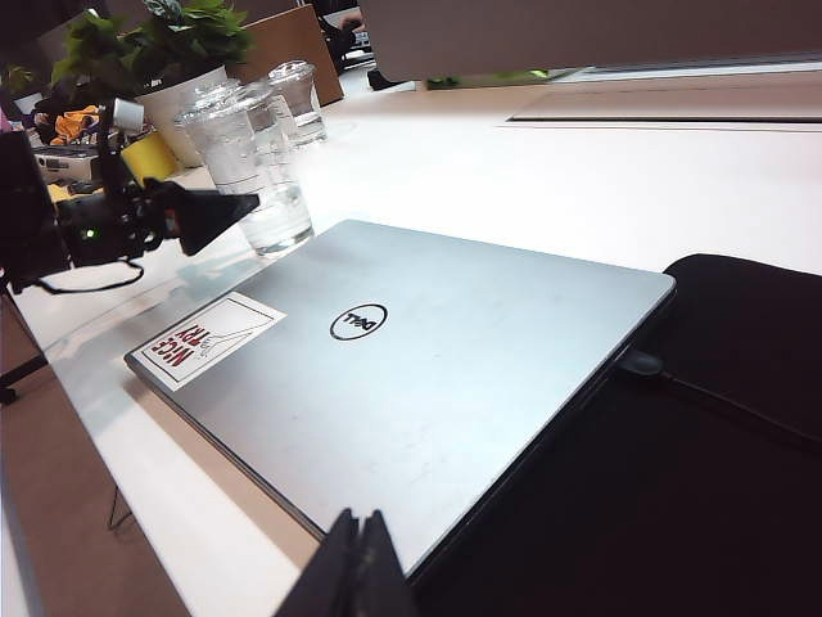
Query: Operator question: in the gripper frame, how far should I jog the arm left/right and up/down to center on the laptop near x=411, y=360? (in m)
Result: Right by 0.001m; down by 0.124m.
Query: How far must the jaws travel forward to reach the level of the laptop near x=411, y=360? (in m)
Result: 0.213m.
